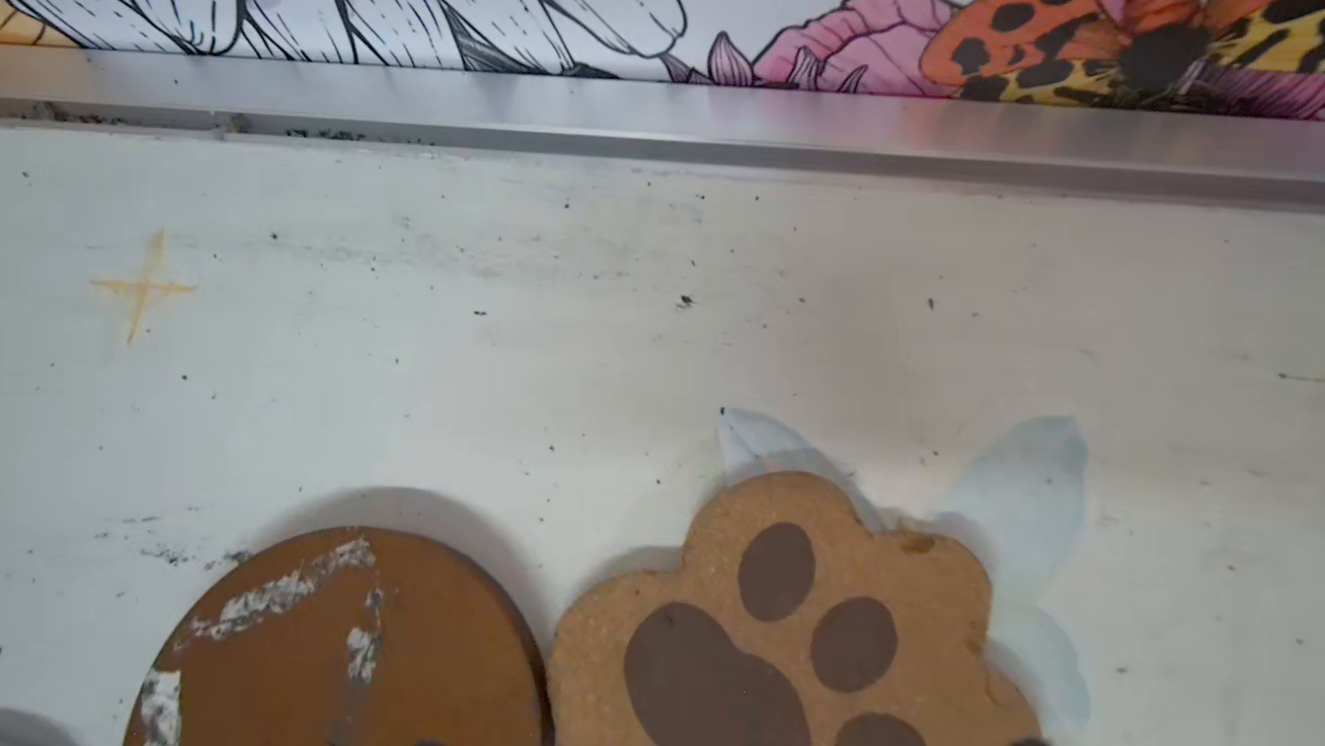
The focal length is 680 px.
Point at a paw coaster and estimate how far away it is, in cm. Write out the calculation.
Location: (788, 716)
Edge pixels: (556, 718), (1034, 718)
Span in pixels = 1034 − 556 = 478 px
True span ≈ 12.5 cm
Depth = focal length × true span / span in pixels = 680 × 12.5 / 478 = 17.8 cm
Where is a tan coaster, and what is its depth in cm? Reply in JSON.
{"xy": [356, 648], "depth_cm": 18.2}
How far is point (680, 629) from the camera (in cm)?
18.5
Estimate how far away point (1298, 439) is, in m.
0.195
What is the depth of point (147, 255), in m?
0.222
